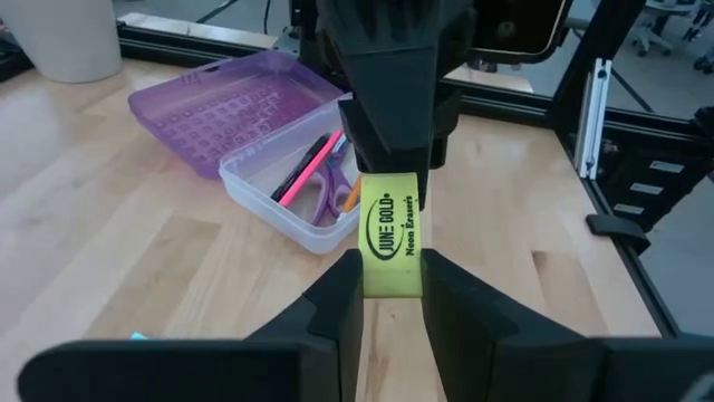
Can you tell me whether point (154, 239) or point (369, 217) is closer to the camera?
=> Between point (154, 239) and point (369, 217), the one closer to the camera is point (369, 217).
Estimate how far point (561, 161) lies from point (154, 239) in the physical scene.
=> The distance of point (154, 239) from point (561, 161) is about 467 millimeters.
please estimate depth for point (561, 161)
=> The camera is separated from point (561, 161) by 461 millimeters.
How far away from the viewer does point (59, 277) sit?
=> From the viewpoint of this photo, point (59, 277) is 264 millimeters away.
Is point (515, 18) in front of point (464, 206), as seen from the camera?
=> yes
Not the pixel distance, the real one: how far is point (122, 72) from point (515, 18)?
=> As the crow flies, point (122, 72) to point (515, 18) is 532 millimeters.
